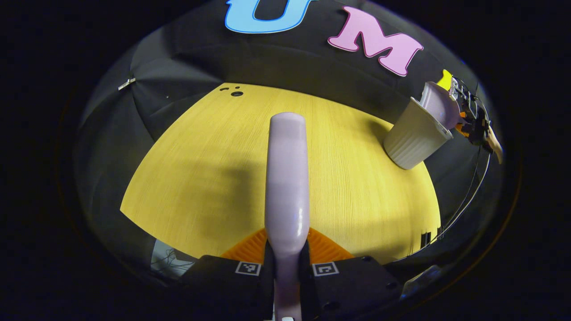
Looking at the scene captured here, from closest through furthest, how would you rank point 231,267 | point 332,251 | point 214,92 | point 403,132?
1. point 231,267
2. point 332,251
3. point 403,132
4. point 214,92

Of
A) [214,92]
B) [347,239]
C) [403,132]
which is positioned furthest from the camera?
[214,92]

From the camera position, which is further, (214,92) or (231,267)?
(214,92)

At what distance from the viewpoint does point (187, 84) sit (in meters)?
0.51

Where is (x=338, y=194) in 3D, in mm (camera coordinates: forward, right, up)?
(322, 131, -84)

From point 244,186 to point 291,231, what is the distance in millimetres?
215

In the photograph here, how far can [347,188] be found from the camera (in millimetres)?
335

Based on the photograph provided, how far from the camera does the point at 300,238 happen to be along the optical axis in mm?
101

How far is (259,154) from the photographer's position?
35.6cm

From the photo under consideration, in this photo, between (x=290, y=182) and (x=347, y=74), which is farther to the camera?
(x=347, y=74)

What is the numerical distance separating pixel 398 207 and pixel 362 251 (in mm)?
206

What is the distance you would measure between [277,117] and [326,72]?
1.706 ft

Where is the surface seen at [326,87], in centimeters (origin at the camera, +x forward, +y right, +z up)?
(53.9, 18.6, 39.0)

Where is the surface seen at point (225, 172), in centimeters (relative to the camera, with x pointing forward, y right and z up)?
(30.9, -13.7, -2.2)

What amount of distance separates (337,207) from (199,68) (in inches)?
34.25

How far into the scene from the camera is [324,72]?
45.8 cm

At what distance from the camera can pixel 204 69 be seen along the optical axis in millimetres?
477

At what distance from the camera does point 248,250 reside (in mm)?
91

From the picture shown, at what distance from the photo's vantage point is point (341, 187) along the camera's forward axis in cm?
33.4

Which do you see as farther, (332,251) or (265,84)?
(265,84)

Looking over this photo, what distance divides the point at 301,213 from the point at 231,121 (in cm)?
41.5

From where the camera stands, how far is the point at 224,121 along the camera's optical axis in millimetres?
416

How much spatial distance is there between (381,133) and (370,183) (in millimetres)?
350
